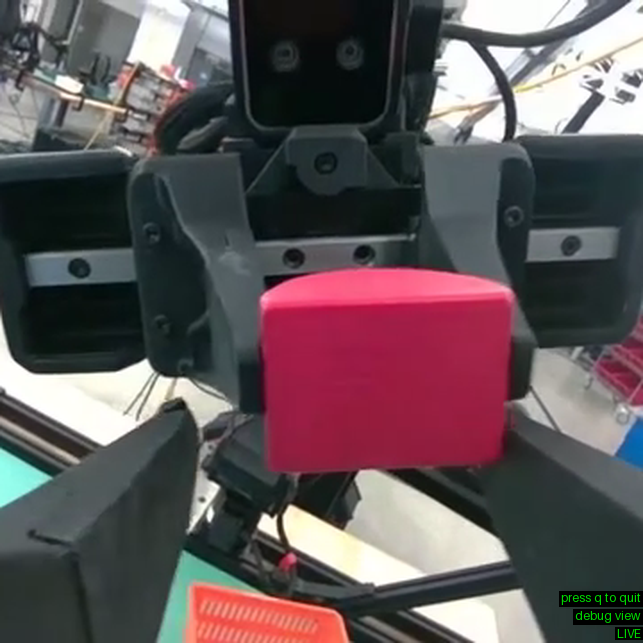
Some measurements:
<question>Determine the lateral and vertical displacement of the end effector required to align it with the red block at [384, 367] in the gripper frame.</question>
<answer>0.2 inches to the right; 0.8 inches up.</answer>
